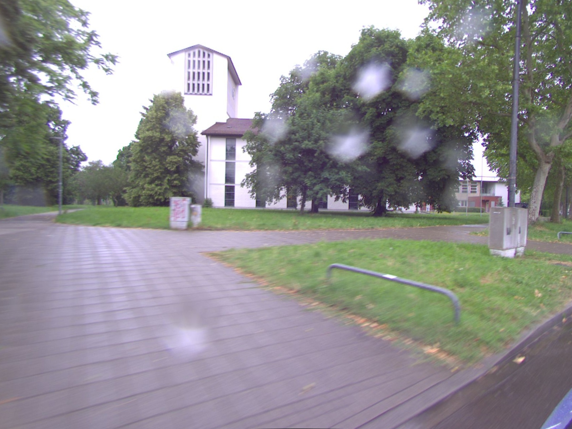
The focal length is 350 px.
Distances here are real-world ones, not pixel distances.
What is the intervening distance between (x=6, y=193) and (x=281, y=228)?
4767cm

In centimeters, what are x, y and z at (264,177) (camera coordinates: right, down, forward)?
(-221, -364, 3659)

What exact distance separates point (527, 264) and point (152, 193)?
42936 mm

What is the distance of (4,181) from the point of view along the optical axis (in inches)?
1589

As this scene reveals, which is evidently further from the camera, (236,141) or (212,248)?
(236,141)

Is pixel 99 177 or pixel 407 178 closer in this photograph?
pixel 407 178

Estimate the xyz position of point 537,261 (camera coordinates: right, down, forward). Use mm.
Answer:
(6314, 1125, 8665)

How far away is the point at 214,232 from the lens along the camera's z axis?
11289 millimetres

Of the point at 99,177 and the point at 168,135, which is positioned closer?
the point at 168,135

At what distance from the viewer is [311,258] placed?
7.19m

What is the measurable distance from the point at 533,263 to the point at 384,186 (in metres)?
15.9

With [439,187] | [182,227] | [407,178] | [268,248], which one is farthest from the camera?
[439,187]

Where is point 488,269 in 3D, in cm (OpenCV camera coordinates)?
(394, 102, 674)

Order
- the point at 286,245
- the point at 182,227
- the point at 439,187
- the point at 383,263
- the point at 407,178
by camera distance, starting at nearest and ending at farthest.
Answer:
the point at 383,263
the point at 286,245
the point at 182,227
the point at 407,178
the point at 439,187

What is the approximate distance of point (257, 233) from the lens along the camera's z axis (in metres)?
11.5

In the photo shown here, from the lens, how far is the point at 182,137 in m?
47.4

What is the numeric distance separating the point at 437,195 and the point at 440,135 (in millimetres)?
4401

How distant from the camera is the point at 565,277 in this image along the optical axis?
710 centimetres

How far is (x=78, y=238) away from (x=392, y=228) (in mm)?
11884

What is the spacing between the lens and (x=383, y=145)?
24033 mm

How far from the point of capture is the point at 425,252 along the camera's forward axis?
27.6 ft

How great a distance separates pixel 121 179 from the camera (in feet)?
188

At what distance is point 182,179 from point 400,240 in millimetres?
41385
